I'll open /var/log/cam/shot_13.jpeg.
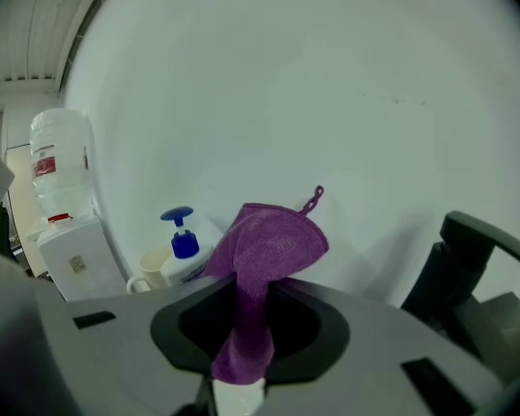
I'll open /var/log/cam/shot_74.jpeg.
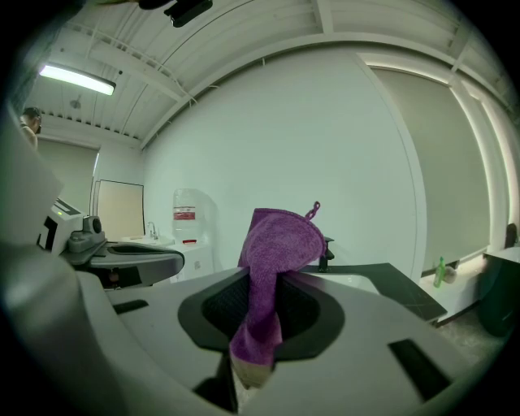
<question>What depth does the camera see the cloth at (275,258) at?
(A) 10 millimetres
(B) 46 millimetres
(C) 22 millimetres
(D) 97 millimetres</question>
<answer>(D) 97 millimetres</answer>
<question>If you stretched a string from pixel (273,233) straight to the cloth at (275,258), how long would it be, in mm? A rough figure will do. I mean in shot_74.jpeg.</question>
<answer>23 millimetres.</answer>
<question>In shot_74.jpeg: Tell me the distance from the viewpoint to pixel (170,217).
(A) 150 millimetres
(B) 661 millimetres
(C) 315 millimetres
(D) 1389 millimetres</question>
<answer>(D) 1389 millimetres</answer>
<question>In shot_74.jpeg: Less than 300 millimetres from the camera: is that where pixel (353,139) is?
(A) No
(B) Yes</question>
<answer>(A) No</answer>
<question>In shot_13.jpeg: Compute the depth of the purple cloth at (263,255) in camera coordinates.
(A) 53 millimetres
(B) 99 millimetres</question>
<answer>(B) 99 millimetres</answer>
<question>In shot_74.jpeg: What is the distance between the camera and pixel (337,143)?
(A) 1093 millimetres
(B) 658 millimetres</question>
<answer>(B) 658 millimetres</answer>
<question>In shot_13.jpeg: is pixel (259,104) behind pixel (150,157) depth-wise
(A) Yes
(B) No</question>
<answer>(B) No</answer>
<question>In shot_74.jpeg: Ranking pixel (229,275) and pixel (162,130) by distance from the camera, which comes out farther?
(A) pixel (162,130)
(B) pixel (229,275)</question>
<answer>(A) pixel (162,130)</answer>
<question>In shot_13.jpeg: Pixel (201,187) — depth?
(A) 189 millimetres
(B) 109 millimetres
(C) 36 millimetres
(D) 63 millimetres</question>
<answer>(A) 189 millimetres</answer>
